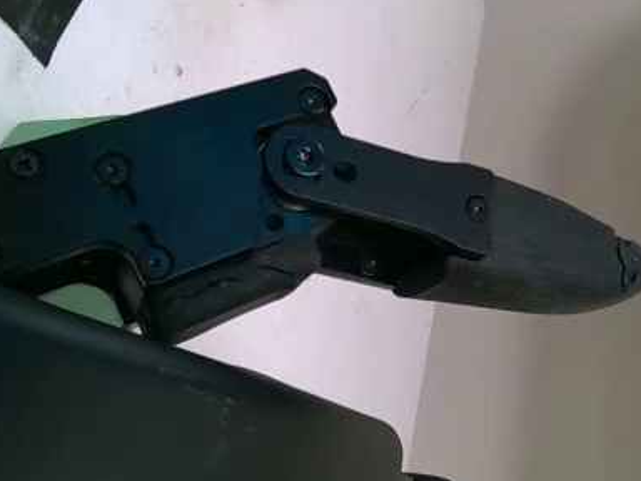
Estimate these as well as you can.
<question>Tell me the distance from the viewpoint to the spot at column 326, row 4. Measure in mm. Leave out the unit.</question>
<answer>476</answer>
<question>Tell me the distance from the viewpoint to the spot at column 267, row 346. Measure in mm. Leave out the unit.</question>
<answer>387</answer>
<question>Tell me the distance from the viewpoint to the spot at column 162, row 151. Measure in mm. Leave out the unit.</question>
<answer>85</answer>
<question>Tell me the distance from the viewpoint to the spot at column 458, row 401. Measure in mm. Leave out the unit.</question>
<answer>961</answer>
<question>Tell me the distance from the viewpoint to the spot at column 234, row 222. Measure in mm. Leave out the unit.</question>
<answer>85</answer>
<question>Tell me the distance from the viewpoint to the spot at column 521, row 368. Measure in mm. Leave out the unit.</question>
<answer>965</answer>
